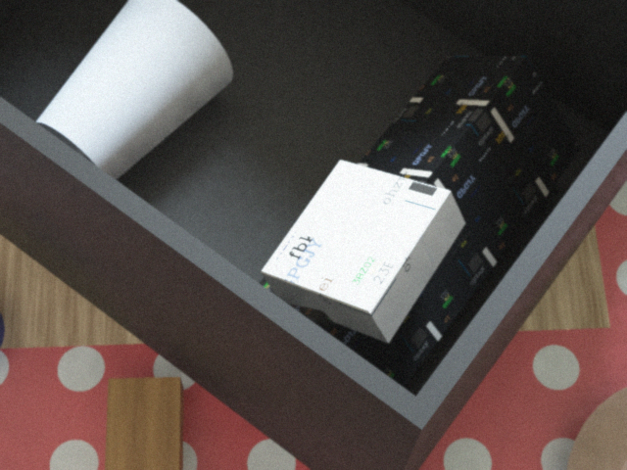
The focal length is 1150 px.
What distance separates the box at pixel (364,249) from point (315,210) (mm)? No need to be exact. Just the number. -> 43
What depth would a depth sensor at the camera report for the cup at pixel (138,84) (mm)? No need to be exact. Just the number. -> 670
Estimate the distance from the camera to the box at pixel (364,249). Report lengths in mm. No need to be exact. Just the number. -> 576
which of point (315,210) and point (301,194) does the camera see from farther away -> point (301,194)
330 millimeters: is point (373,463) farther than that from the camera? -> yes
